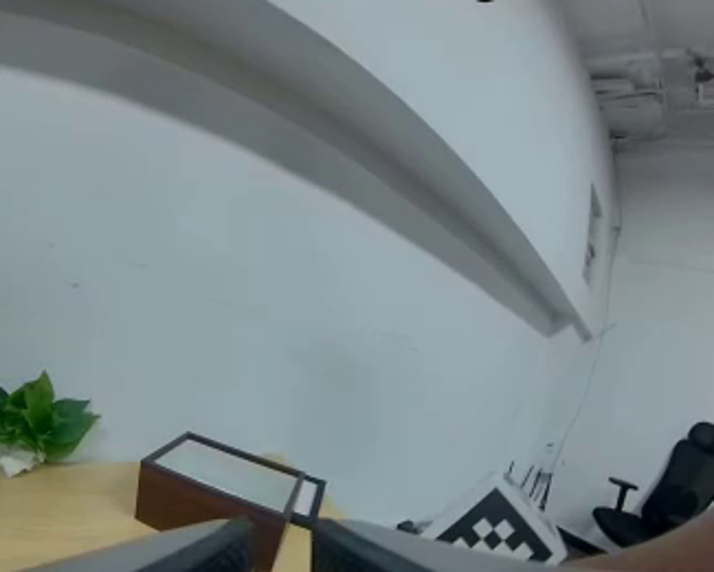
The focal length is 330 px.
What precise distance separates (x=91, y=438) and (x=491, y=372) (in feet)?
4.764

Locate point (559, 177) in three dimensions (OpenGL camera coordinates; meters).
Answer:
(0.855, 0.475, -1.364)

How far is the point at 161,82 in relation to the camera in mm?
474

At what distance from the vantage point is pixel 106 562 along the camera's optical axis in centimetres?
5.0

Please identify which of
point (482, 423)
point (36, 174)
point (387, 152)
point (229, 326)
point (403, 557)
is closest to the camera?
point (403, 557)

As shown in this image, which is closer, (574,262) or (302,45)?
(302,45)

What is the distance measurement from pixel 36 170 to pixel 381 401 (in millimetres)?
926

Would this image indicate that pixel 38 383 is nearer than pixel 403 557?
No

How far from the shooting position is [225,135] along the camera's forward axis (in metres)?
0.559

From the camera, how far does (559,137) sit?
4.553ft

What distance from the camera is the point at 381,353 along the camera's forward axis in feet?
2.896

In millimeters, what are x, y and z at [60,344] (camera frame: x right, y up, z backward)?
(-448, -71, -376)

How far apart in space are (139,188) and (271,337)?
369mm

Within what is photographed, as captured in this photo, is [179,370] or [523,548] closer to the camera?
[523,548]

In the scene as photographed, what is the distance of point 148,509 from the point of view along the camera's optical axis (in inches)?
12.31

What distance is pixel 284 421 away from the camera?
67.9cm

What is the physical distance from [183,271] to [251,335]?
182mm

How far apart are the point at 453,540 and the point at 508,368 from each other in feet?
5.153

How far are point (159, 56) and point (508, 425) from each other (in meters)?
2.053

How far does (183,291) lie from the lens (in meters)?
0.518

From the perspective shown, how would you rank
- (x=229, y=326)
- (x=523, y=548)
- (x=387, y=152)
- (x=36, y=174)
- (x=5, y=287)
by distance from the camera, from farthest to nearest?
(x=387, y=152) → (x=229, y=326) → (x=36, y=174) → (x=5, y=287) → (x=523, y=548)

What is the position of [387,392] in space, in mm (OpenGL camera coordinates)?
(94, -298, -919)

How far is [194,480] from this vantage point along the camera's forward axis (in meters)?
0.322
